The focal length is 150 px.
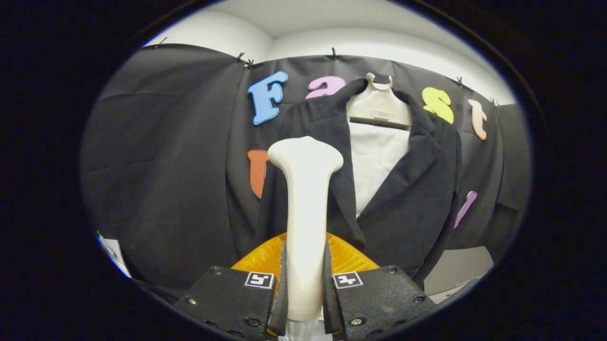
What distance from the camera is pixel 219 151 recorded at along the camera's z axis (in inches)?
28.68

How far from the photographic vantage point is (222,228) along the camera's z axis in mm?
780

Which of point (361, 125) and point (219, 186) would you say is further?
point (219, 186)

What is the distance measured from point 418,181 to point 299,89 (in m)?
0.77

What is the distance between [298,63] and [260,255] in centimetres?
103.4

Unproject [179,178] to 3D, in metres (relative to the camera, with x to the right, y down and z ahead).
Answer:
(-0.615, 0.029, 0.538)

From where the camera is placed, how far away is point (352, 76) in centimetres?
62.0

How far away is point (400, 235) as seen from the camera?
215mm

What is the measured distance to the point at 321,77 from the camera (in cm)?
67.0

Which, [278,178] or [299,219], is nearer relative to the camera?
[299,219]

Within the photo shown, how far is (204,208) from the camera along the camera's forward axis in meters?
0.67

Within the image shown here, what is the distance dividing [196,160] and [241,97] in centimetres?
50.9

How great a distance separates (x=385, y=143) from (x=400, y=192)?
0.10 metres

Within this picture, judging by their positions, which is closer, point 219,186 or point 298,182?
point 298,182

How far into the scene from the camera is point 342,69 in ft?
2.08

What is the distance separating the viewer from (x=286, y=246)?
106 mm

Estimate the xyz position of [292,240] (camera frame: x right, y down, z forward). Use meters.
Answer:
(-0.012, 0.060, 0.107)
